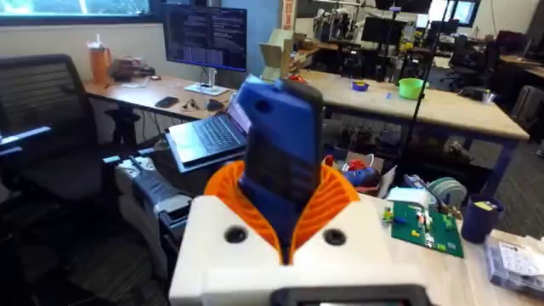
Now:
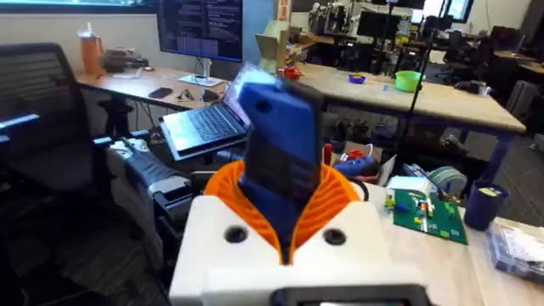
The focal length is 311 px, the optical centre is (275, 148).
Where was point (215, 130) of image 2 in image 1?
[219, 142]
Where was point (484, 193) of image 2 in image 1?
[479, 207]
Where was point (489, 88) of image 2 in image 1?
[493, 95]
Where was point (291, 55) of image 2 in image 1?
[295, 63]
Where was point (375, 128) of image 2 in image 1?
[379, 135]
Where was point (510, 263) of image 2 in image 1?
[504, 278]
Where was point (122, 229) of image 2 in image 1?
[129, 236]
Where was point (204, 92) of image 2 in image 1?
[209, 101]
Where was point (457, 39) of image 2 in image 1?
[463, 43]
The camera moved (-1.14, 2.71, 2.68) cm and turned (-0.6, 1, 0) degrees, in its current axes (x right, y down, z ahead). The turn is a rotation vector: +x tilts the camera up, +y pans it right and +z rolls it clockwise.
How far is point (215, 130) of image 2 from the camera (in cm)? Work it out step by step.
Same point in image 1: (219, 142)
Lens distortion: small
Corrected for the turn = (219, 142) rotated by (0.6, -1, 0) degrees = (213, 139)
Shift in y = 139 − 130 = 9 px, too small to triangulate
Estimated depth ≈ 109.4 cm
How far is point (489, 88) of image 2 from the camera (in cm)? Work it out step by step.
Same point in image 1: (493, 95)
Lens distortion: small
Corrected for the turn = (493, 95) rotated by (0.6, -1, 0) degrees = (485, 92)
Shift in x = 485 − 489 = -4 px, too small to triangulate
Estimated depth ≈ 247.8 cm
